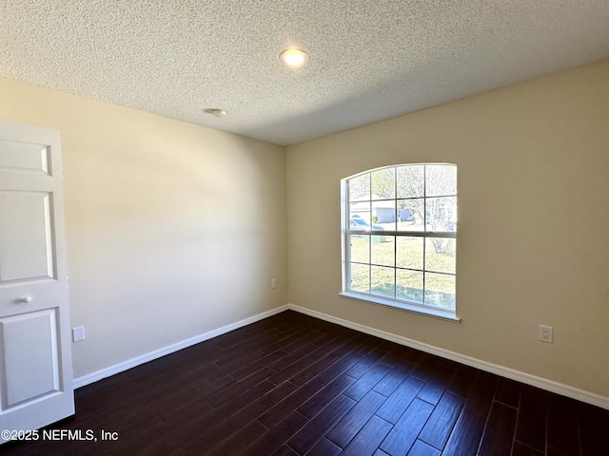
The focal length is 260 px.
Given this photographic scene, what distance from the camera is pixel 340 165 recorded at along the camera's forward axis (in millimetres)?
3334

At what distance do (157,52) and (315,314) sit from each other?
3.26m

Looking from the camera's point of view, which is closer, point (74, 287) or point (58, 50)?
point (58, 50)

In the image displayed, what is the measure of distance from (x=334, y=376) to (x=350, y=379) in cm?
14

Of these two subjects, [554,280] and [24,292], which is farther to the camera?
[554,280]

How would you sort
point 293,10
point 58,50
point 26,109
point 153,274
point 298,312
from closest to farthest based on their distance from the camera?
1. point 293,10
2. point 58,50
3. point 26,109
4. point 153,274
5. point 298,312

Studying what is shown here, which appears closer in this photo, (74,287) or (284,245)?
(74,287)

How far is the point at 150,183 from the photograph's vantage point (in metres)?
2.64

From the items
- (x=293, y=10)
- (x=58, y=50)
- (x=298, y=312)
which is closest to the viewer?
(x=293, y=10)

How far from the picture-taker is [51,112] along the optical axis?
2.10 m

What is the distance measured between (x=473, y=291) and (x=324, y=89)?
2.22 meters

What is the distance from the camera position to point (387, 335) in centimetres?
296

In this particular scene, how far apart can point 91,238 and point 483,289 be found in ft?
11.4

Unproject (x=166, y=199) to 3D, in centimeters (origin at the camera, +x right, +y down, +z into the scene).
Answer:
(-143, -29, 274)

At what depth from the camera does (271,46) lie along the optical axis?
1.64m

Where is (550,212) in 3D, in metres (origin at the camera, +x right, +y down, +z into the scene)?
(1.88, -0.12, 2.02)

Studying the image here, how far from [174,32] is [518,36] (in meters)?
2.01

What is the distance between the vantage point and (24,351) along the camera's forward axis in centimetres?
171

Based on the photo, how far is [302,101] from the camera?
243 centimetres

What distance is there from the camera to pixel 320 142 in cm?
354

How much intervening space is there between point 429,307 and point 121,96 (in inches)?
138

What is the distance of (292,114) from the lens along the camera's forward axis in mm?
2736

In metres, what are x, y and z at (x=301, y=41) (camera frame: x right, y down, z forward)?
(-0.02, -1.12, 1.59)
